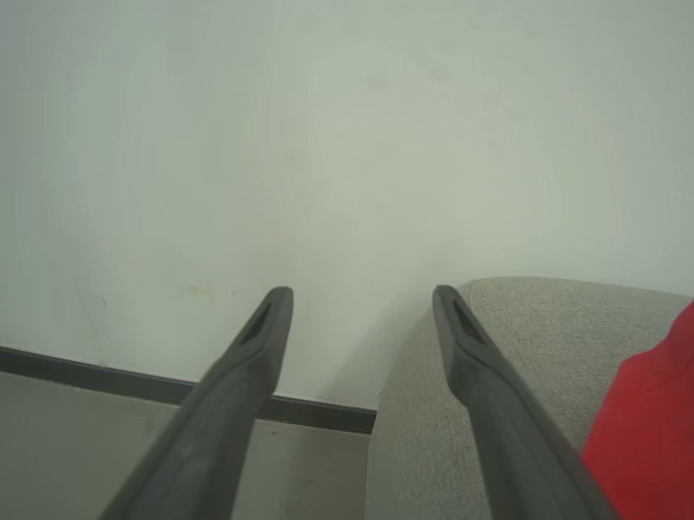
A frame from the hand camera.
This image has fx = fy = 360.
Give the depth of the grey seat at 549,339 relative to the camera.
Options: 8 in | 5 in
8 in

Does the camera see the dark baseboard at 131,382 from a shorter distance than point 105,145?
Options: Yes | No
No

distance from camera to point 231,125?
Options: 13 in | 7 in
13 in

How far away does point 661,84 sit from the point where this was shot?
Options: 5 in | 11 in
11 in

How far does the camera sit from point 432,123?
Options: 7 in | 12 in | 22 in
12 in

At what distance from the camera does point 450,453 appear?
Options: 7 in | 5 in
7 in

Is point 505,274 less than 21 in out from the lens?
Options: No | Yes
Yes

